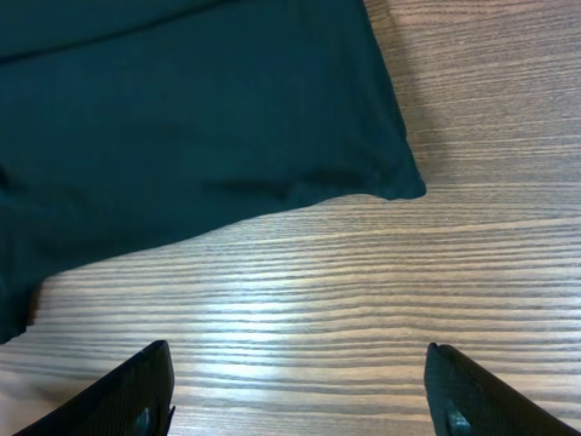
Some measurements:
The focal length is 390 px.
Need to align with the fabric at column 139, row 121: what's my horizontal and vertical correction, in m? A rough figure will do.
That's 0.12 m to the left and 0.02 m up.
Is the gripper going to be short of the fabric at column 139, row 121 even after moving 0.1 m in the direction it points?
yes
